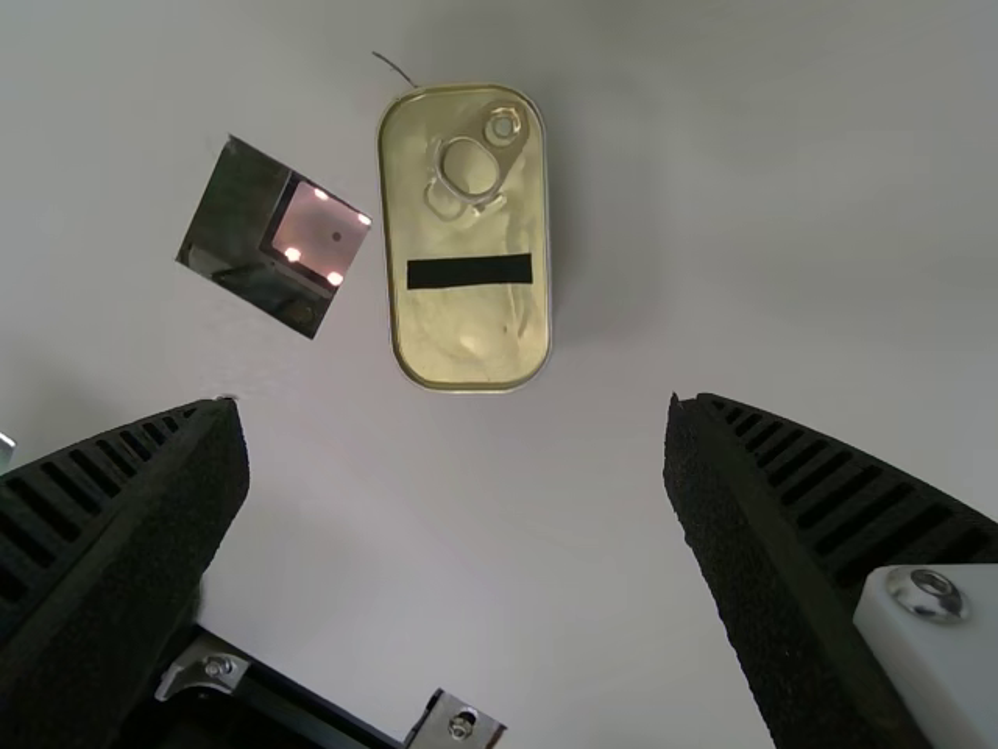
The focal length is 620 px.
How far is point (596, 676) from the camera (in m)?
0.281
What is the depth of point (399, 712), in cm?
29.8
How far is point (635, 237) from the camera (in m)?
0.243
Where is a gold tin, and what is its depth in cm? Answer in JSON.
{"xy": [465, 336], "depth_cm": 20.4}
